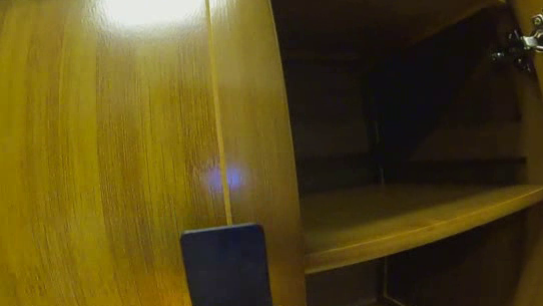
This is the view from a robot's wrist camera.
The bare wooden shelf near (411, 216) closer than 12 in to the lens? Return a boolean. true
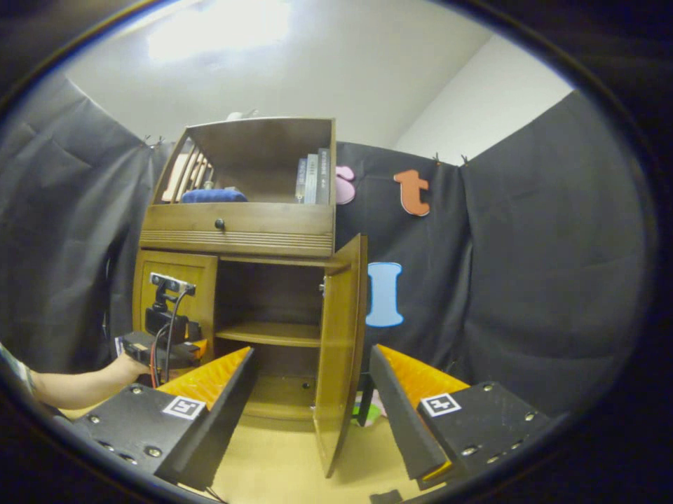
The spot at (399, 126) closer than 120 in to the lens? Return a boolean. true
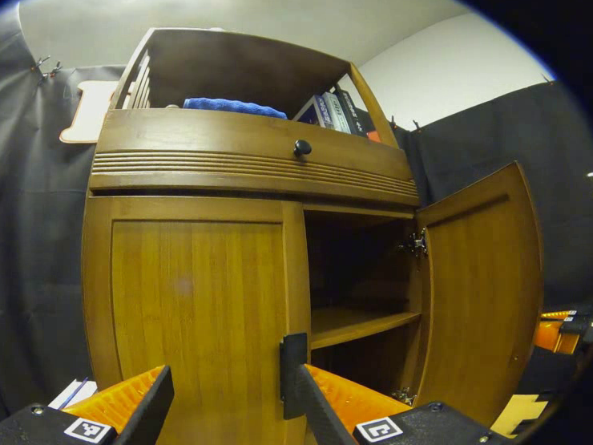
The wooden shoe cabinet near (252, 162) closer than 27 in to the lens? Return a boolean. true
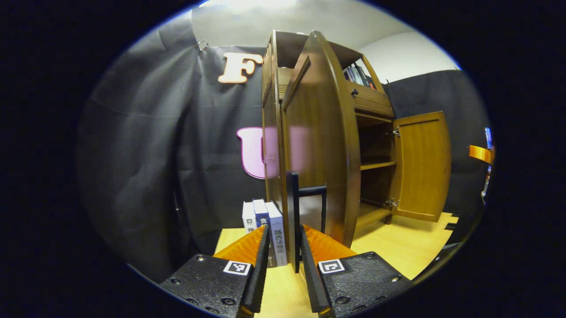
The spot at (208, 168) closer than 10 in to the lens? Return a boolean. false
